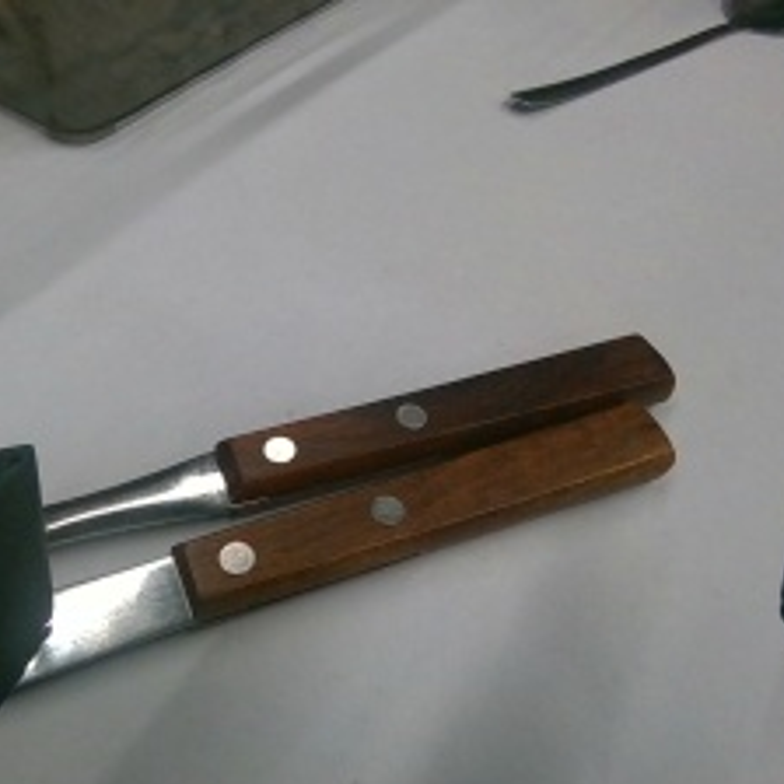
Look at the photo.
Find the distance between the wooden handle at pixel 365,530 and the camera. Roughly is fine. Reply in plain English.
Measured from the camera, the wooden handle at pixel 365,530 is 134mm away.

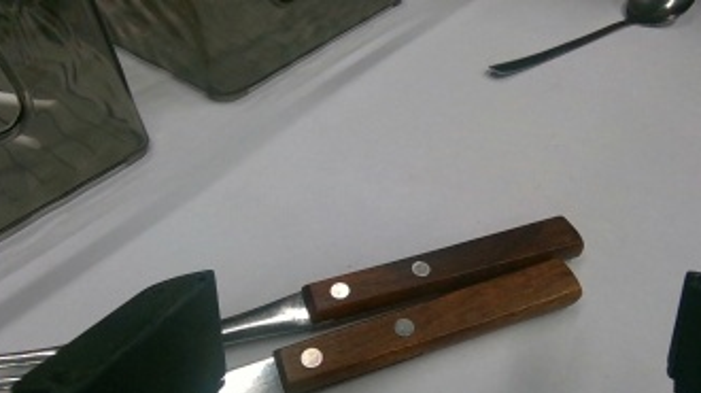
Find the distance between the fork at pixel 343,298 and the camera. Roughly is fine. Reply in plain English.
Measured from the camera, the fork at pixel 343,298 is 140mm away.

